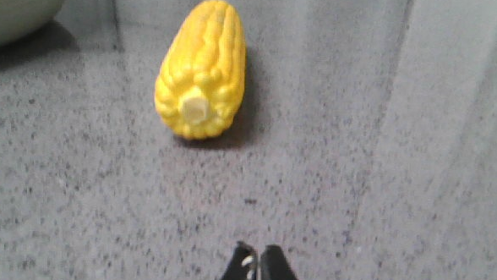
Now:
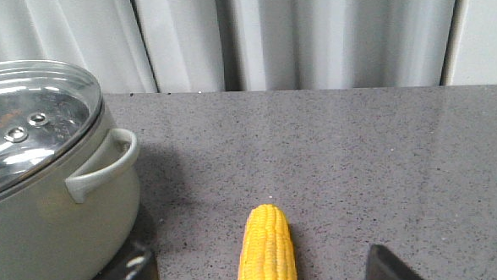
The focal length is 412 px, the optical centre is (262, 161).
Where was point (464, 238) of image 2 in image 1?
[433, 67]
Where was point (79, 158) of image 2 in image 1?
out of view
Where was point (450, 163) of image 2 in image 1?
[421, 24]
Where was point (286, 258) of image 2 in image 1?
[236, 28]
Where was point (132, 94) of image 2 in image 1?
out of view
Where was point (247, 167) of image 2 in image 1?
hidden
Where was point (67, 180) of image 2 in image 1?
out of view
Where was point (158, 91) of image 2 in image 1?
out of view
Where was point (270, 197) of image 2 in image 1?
hidden
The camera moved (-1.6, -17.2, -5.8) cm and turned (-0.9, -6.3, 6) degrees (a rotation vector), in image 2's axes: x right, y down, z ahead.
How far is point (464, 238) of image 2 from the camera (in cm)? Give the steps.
Match in image 1: (433, 67)
Lens distortion: small
Without the rotation = (433, 67) rotated by (0.9, 6.3, -6) degrees = (478, 34)
Disparity in y = 34 - 238 = -204 px
Pixels from centre = 34 - 161 = -127 px
Depth = (focal length * move down - pixels from centre * move ahead) / disparity = (412 * (-17.2) - (-127) * (-5.8)) / (-204) = (-7086.4 - 736.6) / (-204) = -7823 / (-204) = 38.3 cm
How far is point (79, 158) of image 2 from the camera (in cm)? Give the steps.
Match in image 1: out of view, so can't triangulate
Depth ~ 32.2 cm
